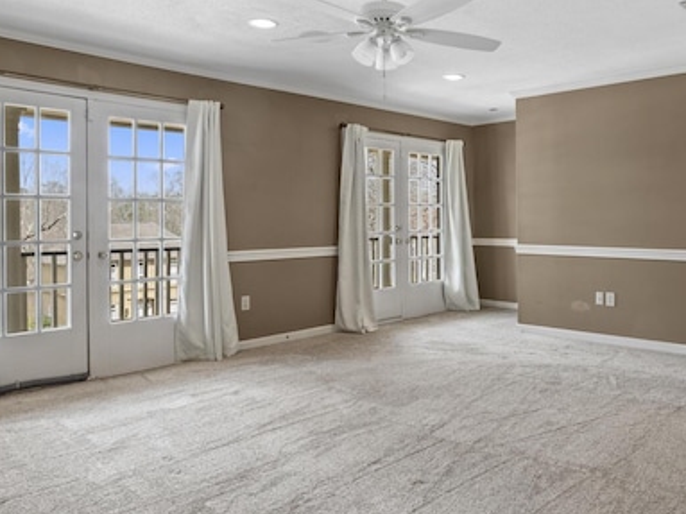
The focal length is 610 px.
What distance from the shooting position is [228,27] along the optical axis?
4333mm

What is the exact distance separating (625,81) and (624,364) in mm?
2563

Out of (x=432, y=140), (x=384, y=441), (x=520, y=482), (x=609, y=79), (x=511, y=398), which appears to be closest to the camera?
(x=520, y=482)

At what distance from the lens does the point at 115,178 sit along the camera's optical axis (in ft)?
16.6

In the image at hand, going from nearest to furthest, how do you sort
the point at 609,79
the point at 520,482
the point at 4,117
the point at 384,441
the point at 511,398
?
the point at 520,482, the point at 384,441, the point at 511,398, the point at 4,117, the point at 609,79

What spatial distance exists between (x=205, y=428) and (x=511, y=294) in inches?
207

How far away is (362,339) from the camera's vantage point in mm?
6070

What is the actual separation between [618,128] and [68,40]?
4.51 metres

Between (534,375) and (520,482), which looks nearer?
(520,482)

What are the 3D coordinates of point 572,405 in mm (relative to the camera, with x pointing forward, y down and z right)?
(3663, 933, 1438)

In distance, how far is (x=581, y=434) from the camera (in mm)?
3162

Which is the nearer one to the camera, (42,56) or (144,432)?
(144,432)

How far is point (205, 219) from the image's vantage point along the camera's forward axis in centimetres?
538

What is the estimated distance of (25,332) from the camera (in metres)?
4.63

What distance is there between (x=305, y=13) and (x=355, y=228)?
9.25 ft

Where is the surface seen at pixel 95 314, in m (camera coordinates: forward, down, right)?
(4.95, 0.44, -1.84)

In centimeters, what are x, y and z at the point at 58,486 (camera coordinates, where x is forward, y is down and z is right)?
(288, 102, -124)

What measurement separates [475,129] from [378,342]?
145 inches

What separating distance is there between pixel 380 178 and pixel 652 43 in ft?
11.1

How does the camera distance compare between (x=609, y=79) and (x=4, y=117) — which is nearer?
(x=4, y=117)

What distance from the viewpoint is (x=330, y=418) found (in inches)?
143

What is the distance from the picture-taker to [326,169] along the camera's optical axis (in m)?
6.39

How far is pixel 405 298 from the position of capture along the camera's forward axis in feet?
24.0
